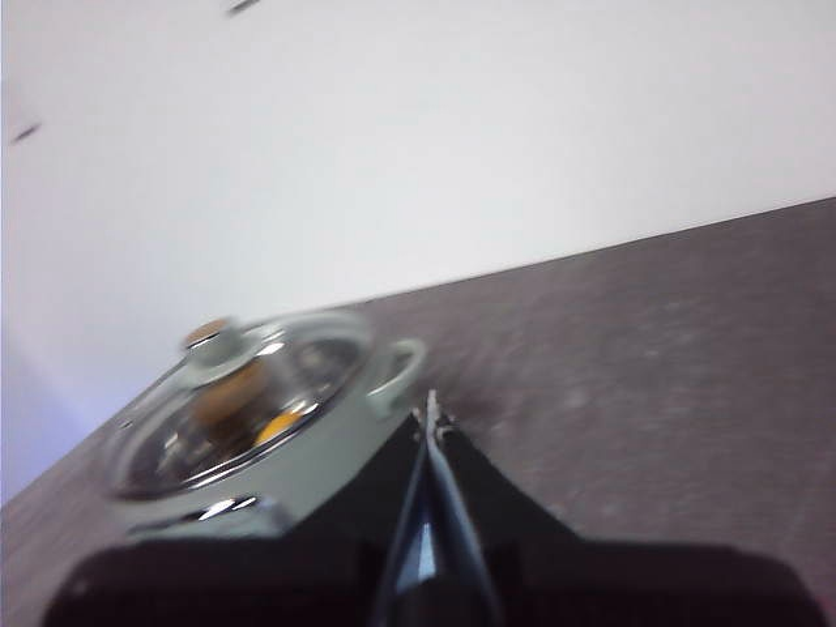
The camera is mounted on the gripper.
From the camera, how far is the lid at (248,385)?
Maybe 56.6 cm.

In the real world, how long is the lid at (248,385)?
Somewhere around 22.5 cm.

